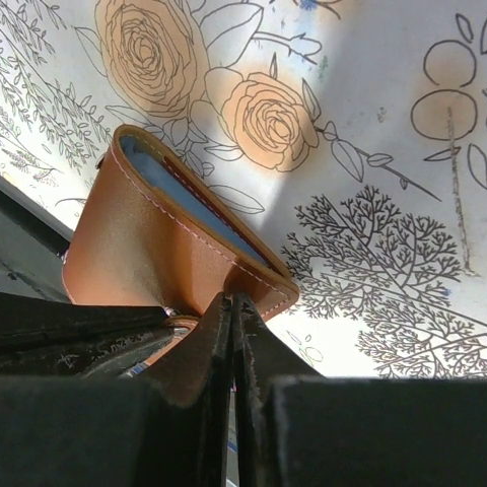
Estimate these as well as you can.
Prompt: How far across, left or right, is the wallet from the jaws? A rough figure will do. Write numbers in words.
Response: two centimetres to the left

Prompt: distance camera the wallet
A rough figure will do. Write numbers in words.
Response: fifteen centimetres

